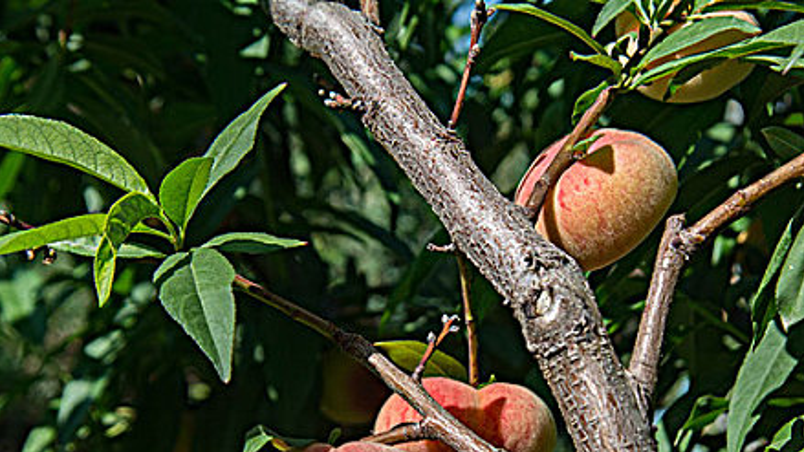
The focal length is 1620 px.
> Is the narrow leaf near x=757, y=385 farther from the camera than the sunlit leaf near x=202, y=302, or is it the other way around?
The narrow leaf
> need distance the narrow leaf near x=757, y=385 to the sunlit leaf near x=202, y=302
~21.3 centimetres
